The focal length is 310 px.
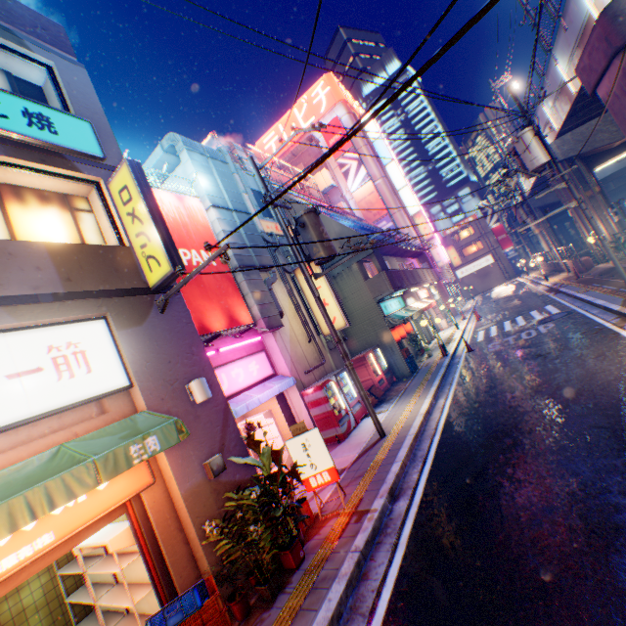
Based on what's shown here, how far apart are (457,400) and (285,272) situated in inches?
339

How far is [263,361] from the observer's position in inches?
444

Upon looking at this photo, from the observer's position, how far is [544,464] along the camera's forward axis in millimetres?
5406

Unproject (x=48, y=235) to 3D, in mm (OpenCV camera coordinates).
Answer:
(-4963, -1459, 5871)

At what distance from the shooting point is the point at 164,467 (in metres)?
5.29

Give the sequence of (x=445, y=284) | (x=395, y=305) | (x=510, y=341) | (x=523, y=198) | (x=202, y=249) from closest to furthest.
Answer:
(x=202, y=249)
(x=510, y=341)
(x=395, y=305)
(x=523, y=198)
(x=445, y=284)

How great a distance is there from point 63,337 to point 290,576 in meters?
5.37

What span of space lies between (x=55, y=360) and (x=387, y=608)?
5.82 meters

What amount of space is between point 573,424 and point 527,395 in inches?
84.9

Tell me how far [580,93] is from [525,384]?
17383mm

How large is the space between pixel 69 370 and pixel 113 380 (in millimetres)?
635

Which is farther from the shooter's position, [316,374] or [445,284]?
[445,284]

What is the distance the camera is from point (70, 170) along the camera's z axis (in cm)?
610

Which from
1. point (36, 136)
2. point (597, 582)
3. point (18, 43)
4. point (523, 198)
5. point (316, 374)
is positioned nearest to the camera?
point (597, 582)

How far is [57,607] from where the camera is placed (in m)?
5.82

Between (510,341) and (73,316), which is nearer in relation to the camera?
(73,316)

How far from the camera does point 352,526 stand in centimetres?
581

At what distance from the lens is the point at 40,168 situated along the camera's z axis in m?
5.75

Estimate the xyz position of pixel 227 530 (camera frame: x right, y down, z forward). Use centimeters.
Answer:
(-144, 365, 525)

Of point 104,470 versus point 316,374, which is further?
point 316,374

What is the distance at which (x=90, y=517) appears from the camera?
434cm

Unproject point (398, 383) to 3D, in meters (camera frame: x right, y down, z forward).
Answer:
(4.23, 3.50, 15.45)

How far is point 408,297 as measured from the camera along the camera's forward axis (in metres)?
22.2
